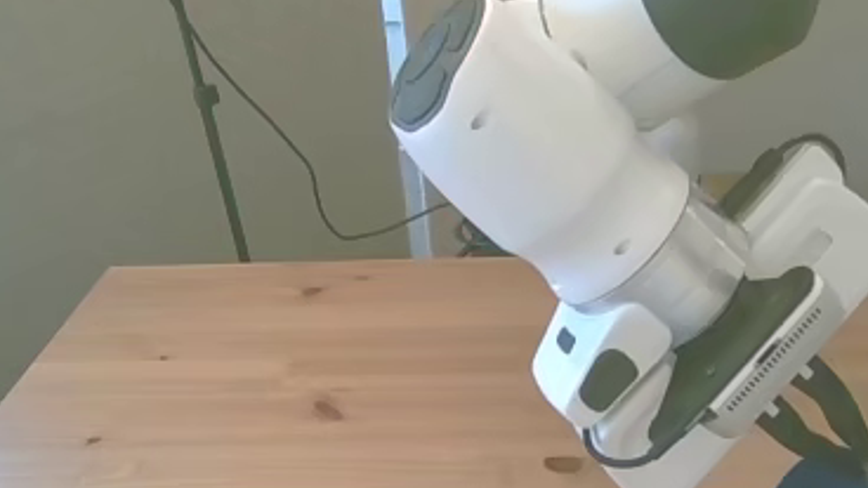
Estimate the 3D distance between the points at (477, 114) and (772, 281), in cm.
18.5
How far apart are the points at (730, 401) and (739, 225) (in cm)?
9.4
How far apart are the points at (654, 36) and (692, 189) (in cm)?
7.3
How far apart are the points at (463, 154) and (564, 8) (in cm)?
10.3
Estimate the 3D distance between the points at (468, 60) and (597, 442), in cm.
20.0
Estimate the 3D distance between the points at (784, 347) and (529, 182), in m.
0.177
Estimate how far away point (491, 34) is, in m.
0.394
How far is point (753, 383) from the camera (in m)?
0.493
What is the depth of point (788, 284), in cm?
47.9
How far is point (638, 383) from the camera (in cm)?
46.4
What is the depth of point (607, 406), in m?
0.467
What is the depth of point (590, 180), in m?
0.408
